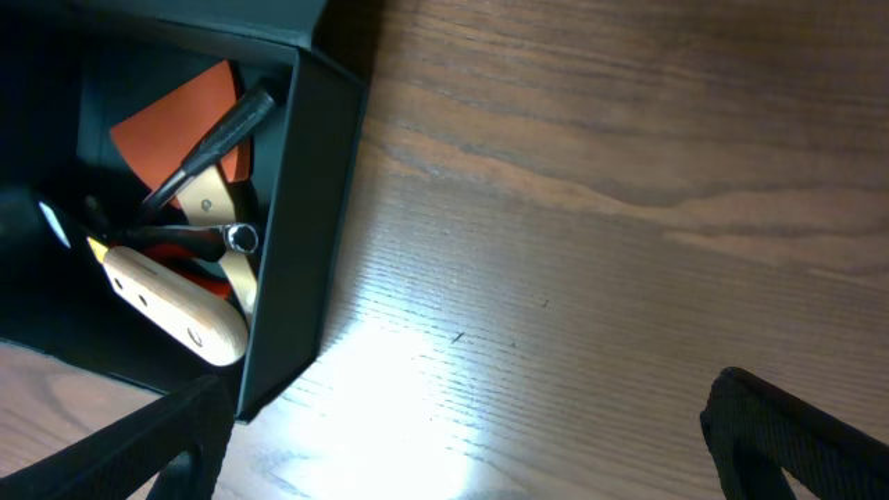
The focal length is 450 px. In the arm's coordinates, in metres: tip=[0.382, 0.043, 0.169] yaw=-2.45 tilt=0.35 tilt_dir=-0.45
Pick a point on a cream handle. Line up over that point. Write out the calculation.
Cream handle: at (196, 317)
Where the gripper would land: (487, 273)
Offset right in the picture ≈ -0.135 m
Offset up in the picture ≈ -0.013 m
Picture right, in the arm's axes = (cos(yaw), sin(yaw)) = (cos(-2.45), sin(-2.45)) = (-0.770, -0.638)
Picture up, in the arm's axes = (-sin(yaw), cos(yaw)) = (0.638, -0.770)
Move = offset right × picture right + offset up × picture up = -0.135 × (-0.770, -0.638) + (-0.013) × (0.638, -0.770) = (0.096, 0.096) m
New position = tip + move = (0.382, 0.043) + (0.096, 0.096) = (0.478, 0.139) m
Length of the move = √(0.096² + 0.096²) = 0.136 m
Lined up before the move (within 0.02 m)? 0.136 ≥ 0.02, so no
